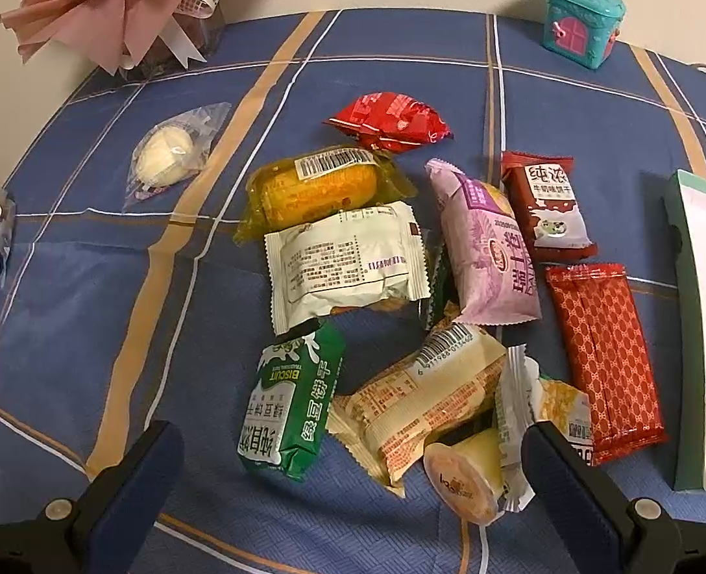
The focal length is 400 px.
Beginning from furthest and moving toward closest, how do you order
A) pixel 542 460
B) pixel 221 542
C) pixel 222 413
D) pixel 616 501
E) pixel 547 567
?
pixel 222 413, pixel 221 542, pixel 547 567, pixel 542 460, pixel 616 501

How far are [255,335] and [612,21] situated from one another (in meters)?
0.436

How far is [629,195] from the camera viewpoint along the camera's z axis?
0.242 meters

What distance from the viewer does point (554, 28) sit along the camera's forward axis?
12.52 inches

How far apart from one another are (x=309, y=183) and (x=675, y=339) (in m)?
0.251

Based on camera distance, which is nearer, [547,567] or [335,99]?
[547,567]

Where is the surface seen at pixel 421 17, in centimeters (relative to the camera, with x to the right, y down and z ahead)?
(8.3, -32.8, 39.9)

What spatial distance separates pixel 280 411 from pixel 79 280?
229mm

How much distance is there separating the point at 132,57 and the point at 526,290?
16.48 inches

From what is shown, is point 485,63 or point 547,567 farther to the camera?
point 485,63

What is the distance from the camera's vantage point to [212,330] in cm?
23.4

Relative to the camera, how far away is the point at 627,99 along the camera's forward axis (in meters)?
0.295

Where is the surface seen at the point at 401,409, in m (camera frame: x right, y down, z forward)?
(0.021, 0.052, 0.163)

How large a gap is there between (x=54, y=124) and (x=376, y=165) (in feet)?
1.763

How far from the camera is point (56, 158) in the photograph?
385 mm

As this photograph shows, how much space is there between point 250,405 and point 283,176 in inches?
5.26

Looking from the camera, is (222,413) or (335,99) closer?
(222,413)

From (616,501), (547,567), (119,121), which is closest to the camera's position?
(616,501)

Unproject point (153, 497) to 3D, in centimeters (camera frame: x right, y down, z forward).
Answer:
(-4.8, 5.0, 7.7)

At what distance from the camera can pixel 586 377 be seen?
0.182m

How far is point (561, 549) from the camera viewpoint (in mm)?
148

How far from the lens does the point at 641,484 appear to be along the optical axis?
155 mm

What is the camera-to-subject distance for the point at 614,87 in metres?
0.306
